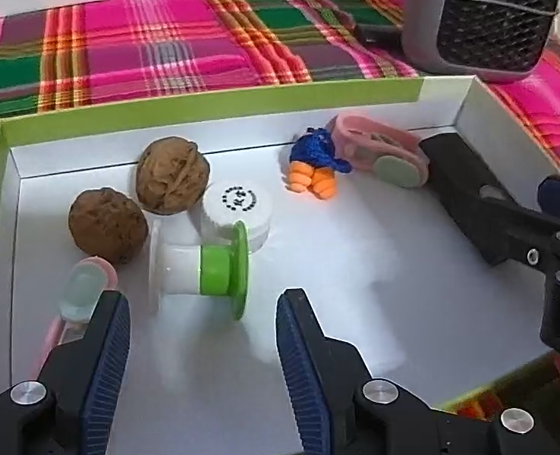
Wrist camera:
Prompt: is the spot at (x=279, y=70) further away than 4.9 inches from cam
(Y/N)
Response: Y

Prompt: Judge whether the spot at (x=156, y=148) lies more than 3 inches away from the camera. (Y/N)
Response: Y

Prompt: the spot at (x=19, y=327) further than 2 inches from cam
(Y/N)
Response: Y

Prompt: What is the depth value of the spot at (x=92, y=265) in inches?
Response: 5.6 inches from the camera.

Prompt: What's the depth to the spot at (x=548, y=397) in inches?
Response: The depth is 6.2 inches.

